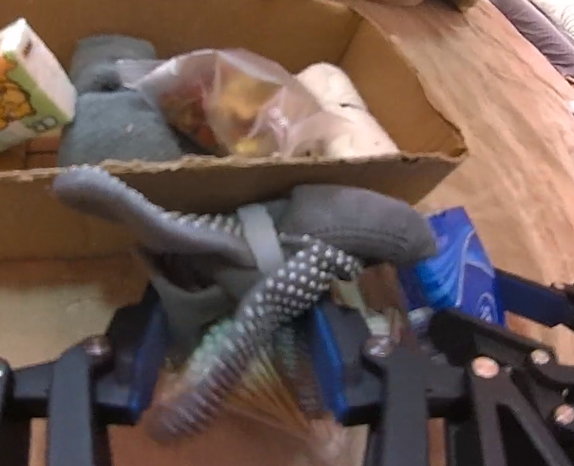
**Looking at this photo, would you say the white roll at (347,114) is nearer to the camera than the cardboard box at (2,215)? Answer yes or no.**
no

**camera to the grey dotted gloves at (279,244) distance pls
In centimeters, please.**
10.3 cm

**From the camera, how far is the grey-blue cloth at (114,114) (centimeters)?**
12.6 cm

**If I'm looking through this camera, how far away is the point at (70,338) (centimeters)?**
11.8 cm

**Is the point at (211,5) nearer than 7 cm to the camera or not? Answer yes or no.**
no

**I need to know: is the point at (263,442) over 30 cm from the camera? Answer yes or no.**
no

